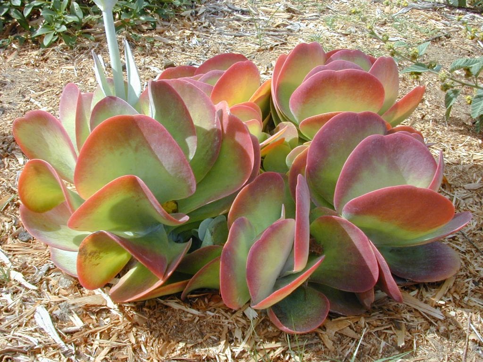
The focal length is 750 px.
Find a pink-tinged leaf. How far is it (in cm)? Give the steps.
Position in the image: (134, 158)
Opposite edges: (80, 150), (189, 167)
Size in the image = √((189 - 80)² + (167 - 150)²) = 110 px
Real size ≈ 12.4 cm
Distance = focal length × real size / size in the image = 750 × 12.4 / 110 = 84.5 cm
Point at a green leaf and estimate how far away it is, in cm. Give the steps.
Position in the image: (450, 100)
Opposite edges: (446, 120), (454, 88)
Size in the image = √((454 - 446)² + (120 - 88)²) = 33 px
Real size ≈ 5.5 cm
Distance = focal length × real size / size in the image = 750 × 5.5 / 33 = 125.0 cm
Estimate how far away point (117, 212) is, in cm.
85.4
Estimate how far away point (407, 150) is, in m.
0.884
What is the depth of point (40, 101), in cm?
135.3
